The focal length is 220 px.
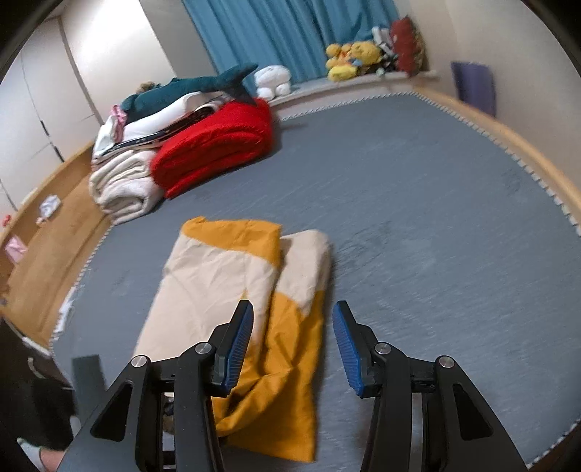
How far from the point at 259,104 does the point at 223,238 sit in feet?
2.914

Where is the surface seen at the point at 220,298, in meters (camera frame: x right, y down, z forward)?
(-0.107, 0.080, 0.323)

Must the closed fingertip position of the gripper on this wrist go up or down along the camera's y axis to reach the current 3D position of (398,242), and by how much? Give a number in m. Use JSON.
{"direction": "up", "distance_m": 0.043}

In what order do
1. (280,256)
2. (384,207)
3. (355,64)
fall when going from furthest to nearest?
(355,64) → (384,207) → (280,256)

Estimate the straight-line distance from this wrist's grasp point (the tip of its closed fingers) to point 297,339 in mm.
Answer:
155

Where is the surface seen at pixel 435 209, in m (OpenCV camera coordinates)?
(0.283, -0.074, 0.371)

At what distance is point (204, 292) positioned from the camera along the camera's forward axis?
13.48 inches

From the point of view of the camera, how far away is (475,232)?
0.982 ft

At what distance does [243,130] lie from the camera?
0.751 m

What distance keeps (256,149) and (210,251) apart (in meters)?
0.573

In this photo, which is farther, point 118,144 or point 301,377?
point 118,144

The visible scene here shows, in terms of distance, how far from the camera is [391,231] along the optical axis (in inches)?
14.90

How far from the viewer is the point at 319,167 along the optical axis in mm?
636

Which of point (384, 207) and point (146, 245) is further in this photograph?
point (146, 245)

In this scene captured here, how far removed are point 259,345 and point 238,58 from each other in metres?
2.037

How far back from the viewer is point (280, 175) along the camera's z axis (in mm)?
683

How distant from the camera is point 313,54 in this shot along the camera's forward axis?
128.6cm

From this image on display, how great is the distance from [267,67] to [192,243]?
1248mm

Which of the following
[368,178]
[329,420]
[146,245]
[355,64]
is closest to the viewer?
[329,420]

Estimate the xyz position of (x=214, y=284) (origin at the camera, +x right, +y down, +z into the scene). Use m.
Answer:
(-0.125, 0.061, 0.346)

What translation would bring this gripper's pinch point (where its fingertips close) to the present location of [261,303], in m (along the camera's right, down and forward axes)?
(-0.040, 0.038, 0.156)

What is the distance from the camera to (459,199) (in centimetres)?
36.0

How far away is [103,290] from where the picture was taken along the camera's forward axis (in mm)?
638

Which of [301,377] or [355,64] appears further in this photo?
[355,64]

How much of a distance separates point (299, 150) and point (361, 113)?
1.359 ft

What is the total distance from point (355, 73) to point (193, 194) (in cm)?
108.2

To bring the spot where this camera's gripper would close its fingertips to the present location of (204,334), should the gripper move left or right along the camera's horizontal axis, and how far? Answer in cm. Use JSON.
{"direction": "left", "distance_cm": 12.6}
